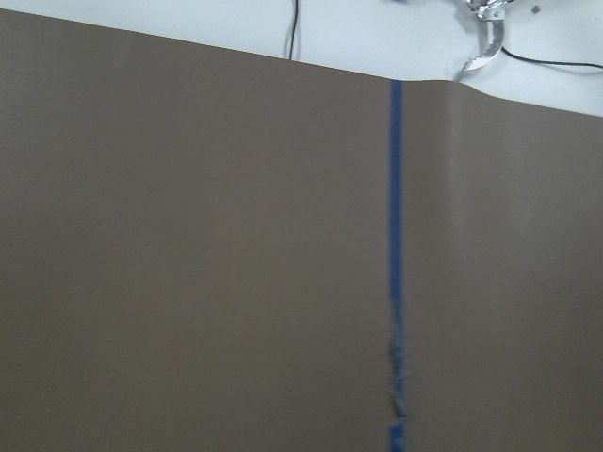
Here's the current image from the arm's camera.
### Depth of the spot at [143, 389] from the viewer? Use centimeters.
28.9 centimeters.

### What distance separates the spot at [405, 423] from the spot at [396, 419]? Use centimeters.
0.7 centimeters.

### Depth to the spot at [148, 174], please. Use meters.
0.332 meters.

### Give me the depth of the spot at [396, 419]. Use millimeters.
309 millimeters.

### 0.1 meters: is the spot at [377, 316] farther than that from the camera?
Yes.

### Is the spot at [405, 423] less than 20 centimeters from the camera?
No.

